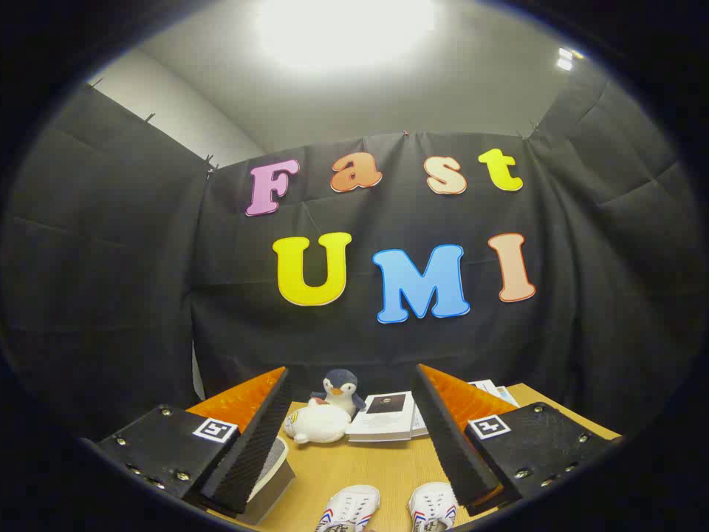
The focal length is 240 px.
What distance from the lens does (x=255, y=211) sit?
3.553 ft

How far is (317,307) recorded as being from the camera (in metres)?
0.941

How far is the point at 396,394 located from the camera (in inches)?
26.83

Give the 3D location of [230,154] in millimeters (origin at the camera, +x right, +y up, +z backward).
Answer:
(-1142, 1196, -1809)

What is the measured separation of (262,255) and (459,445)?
1075mm

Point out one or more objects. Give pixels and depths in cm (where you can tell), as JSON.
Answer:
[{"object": "plush penguin", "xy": [340, 390], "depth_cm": 61.2}, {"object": "white plush toy", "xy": [317, 425], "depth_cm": 48.9}, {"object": "wooden table", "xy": [374, 465]}]

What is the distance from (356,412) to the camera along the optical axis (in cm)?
61.2

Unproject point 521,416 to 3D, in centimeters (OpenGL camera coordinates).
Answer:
(6.5, -6.5, -5.8)

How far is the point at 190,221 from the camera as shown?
998 millimetres

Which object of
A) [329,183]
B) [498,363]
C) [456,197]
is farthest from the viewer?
[329,183]

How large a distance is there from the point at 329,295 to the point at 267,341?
14.12 inches

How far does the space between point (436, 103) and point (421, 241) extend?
177.8cm

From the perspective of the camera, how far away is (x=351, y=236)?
0.976 metres

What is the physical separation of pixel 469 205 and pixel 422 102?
5.130ft

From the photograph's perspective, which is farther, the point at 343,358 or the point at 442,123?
the point at 442,123

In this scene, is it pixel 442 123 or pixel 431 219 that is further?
pixel 442 123

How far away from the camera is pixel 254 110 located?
173.6 centimetres

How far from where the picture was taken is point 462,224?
35.57 inches
